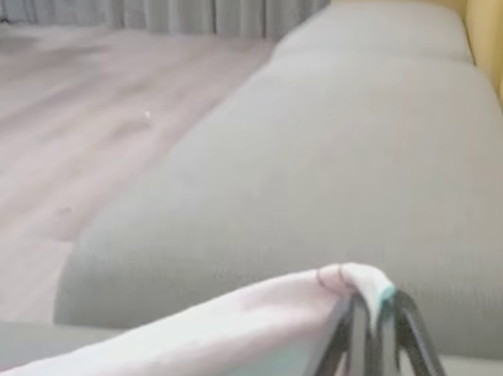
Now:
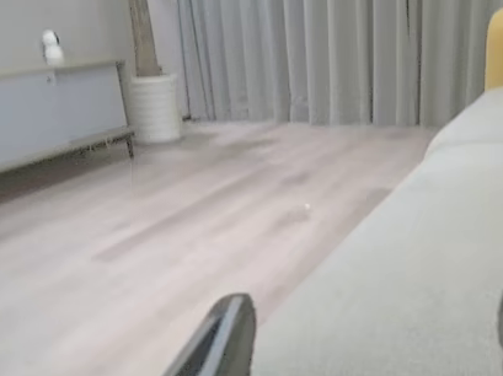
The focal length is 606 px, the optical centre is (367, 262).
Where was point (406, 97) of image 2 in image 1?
[251, 8]
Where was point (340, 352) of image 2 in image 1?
[184, 222]
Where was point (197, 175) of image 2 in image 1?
[20, 81]
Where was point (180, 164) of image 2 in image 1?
out of view
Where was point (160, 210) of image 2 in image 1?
out of view
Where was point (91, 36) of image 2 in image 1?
out of view
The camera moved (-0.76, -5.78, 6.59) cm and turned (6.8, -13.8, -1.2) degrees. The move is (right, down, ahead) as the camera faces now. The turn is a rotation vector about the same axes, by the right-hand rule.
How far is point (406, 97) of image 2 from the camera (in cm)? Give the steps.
Match in image 1: (251, 8)
Lens distortion: small
Without the rotation = (251, 8) rotated by (-6.8, 13.8, 1.2) degrees = (405, 92)
Parallax in y = 92 - 97 = -5 px, too small to triangulate
Depth ~ 373.2 cm
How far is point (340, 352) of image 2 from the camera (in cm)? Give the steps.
Match in image 1: (184, 222)
Lens distortion: small
Without the rotation = (184, 222) rotated by (-6.8, 13.8, 1.2) degrees = (336, 292)
Parallax in y = 292 - 352 = -60 px
Pixels from centre = 292 - 262 = 30 px
Depth = (focal length * move down - pixels from centre * move ahead) / parallax = (606 * (-5.78) - 30 * 6.59) / (-60) = (-3502.68 - 197.7) / (-60) = -3700.38 / (-60) = 61.7 cm
